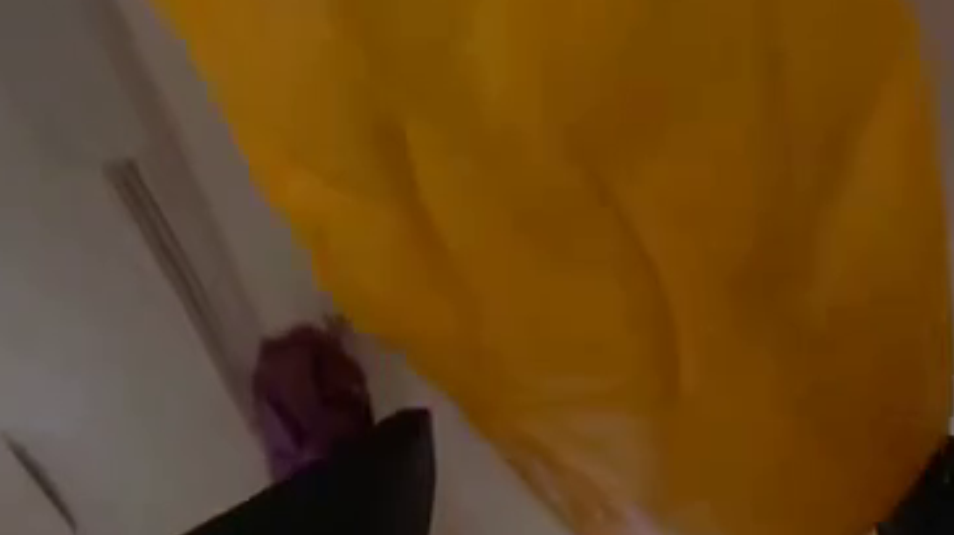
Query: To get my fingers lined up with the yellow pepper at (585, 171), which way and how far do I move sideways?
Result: 10 millimetres to the left
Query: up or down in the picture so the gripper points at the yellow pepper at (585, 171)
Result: up
